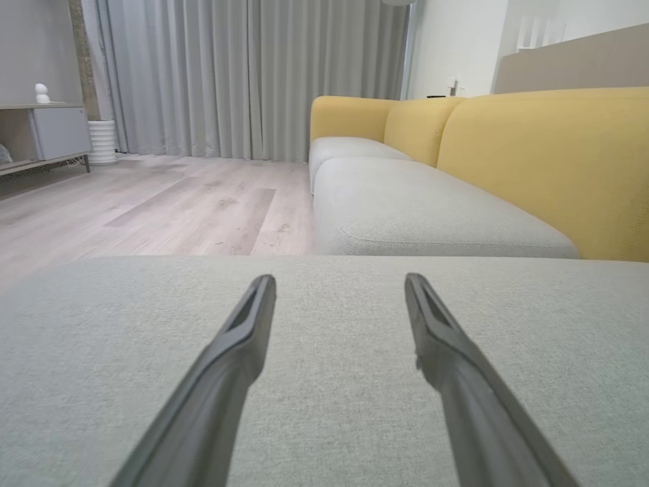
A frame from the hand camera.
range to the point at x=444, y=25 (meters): 2.38
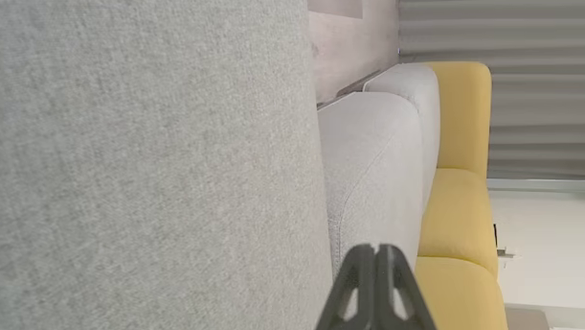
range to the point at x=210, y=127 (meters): 0.21
